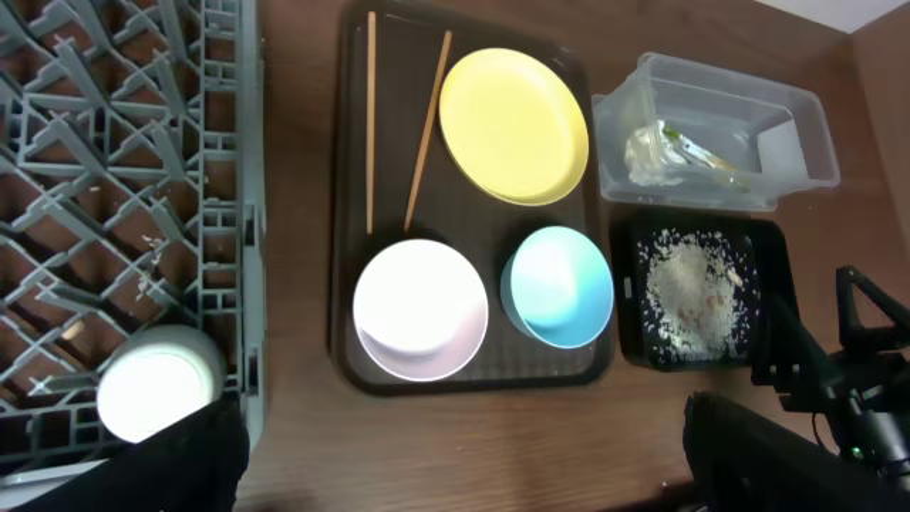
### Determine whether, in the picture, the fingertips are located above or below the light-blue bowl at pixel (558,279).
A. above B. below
B.

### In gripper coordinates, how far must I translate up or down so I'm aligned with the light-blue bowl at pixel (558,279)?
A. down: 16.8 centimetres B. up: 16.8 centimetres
A.

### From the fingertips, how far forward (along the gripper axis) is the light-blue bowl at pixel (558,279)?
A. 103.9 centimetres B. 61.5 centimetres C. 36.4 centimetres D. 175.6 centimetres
C.

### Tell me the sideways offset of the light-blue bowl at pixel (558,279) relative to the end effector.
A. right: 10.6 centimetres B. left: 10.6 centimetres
A.

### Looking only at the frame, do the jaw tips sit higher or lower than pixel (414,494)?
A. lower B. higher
B.

